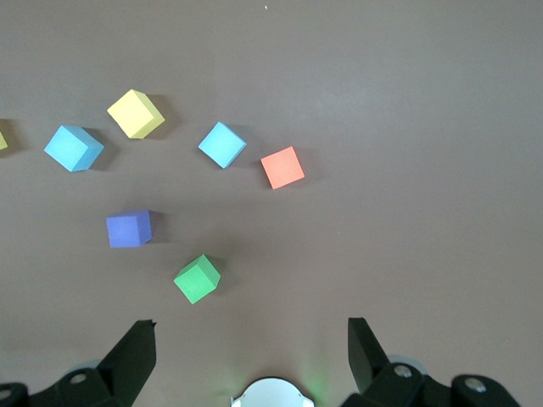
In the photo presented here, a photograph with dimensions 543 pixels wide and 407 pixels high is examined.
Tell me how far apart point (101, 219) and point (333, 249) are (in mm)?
487

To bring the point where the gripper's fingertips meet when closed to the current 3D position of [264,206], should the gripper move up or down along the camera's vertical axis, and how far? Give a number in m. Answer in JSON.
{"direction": "up", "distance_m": 0.057}

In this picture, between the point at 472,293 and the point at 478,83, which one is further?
the point at 472,293

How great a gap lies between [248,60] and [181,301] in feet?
1.695

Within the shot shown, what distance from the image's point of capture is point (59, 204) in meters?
0.676

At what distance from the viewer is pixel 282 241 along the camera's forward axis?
684mm

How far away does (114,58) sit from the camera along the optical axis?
2.049 ft

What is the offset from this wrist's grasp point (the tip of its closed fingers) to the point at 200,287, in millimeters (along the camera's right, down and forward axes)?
(-132, 103, 479)

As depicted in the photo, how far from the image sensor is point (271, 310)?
0.714 meters

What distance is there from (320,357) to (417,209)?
1.269 feet

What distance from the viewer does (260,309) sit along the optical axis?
714mm

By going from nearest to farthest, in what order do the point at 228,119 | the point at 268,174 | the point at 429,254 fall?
the point at 268,174 < the point at 228,119 < the point at 429,254

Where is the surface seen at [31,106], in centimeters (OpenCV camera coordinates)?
(-47.8, -19.5, 64.2)

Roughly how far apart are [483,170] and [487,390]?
2.201 ft

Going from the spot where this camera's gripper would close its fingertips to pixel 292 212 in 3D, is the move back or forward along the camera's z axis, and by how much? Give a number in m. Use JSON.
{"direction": "forward", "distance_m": 0.509}

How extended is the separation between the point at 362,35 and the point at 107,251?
67.1cm

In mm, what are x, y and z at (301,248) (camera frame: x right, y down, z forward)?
(59, 90, 686)

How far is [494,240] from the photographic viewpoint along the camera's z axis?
0.673 m

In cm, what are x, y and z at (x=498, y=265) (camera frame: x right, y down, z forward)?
(47.3, 12.8, 68.3)

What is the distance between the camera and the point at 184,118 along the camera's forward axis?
2.109 ft

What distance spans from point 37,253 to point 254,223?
0.472 metres

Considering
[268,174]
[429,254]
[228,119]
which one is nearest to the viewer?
[268,174]

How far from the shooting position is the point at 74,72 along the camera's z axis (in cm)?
63.0

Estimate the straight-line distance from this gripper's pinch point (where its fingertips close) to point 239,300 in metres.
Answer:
0.571

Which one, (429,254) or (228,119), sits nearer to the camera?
(228,119)

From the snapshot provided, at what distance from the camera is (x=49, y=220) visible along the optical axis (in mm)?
682

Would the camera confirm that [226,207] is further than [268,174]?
Yes
